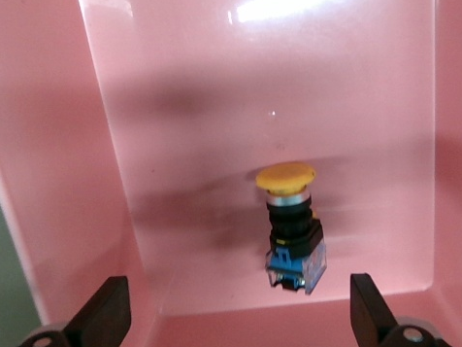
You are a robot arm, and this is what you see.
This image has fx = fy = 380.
TCP lateral offset to the button at (290, 222): right by 0.03 m
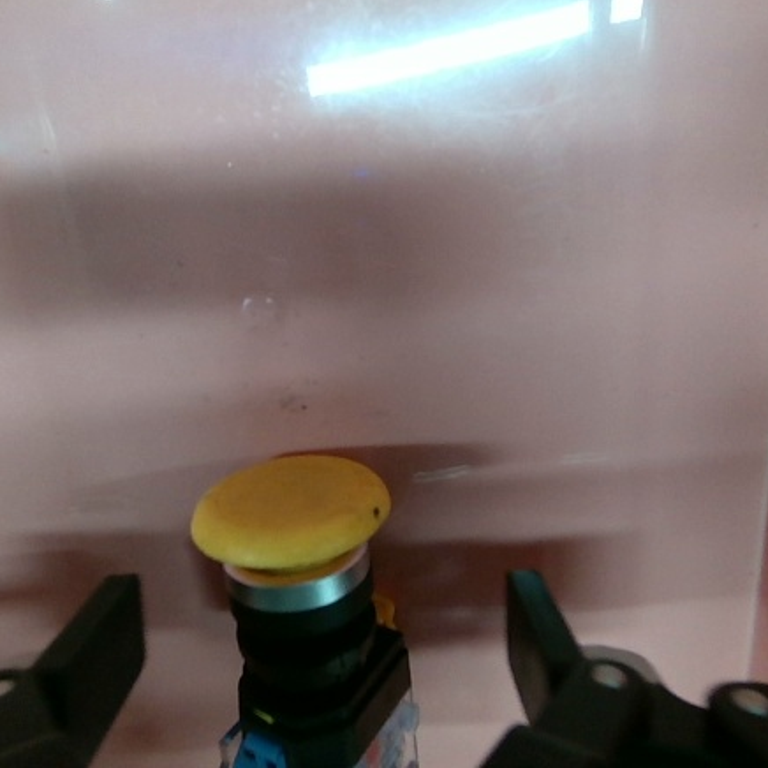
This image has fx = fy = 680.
TCP lateral offset to the bin at (596, 273): right by 0.06 m
